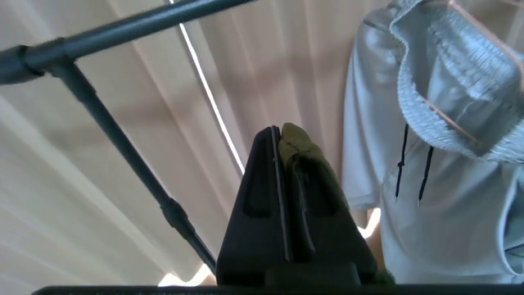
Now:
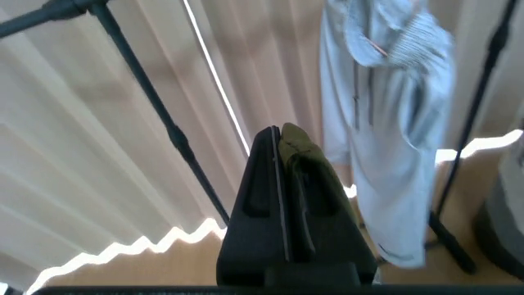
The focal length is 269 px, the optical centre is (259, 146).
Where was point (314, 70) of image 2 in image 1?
[336, 113]
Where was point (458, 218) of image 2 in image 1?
hidden
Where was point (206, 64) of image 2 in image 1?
[209, 105]
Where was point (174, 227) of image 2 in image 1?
[168, 274]
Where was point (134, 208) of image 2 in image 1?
[122, 256]
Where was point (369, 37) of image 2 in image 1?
[427, 97]
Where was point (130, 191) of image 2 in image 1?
[117, 239]
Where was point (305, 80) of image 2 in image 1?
[325, 124]
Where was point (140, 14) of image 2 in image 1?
[129, 51]
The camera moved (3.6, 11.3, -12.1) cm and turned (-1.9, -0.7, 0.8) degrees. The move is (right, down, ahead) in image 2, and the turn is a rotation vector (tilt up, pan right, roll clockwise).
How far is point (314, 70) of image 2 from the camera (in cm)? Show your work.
Same point in image 1: (336, 113)
Lens distortion: small
With the camera's turn undone = (336, 113) rotated by (1.9, 0.7, -0.8) degrees = (339, 103)
Parallax in y = 103 - 70 = 33 px
Pixels from centre = 103 - 146 = -43 px
Depth = (focal length * move down - pixels from centre * move ahead) / parallax = (269 * 11.3 - (-43) * (-12.1)) / 33 = (3039.7 - 520.3) / 33 = 2519.4 / 33 = 76.3 cm
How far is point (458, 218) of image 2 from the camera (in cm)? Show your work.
Same point in image 1: hidden, so can't triangulate
Depth by eye: about 104.3 cm
